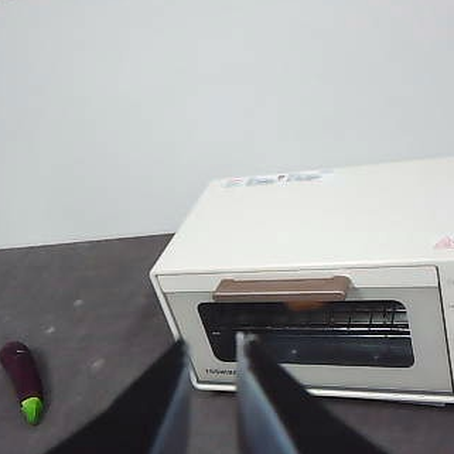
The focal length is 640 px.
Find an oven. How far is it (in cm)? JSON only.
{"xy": [351, 225], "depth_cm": 65.3}
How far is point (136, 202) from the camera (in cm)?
116.1
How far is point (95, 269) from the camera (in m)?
1.12
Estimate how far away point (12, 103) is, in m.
1.11
